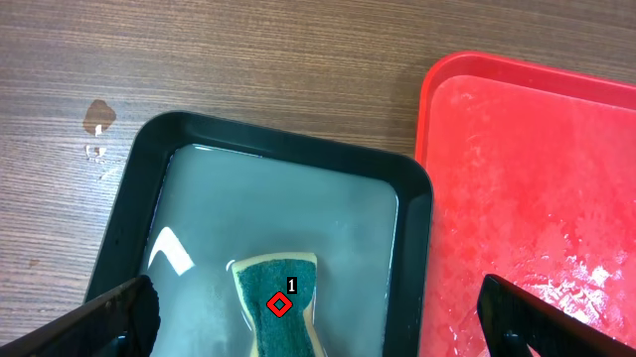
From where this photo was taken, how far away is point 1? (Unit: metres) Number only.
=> 0.191
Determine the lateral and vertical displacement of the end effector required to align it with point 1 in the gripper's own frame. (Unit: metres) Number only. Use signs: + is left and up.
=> +0.023, -0.079
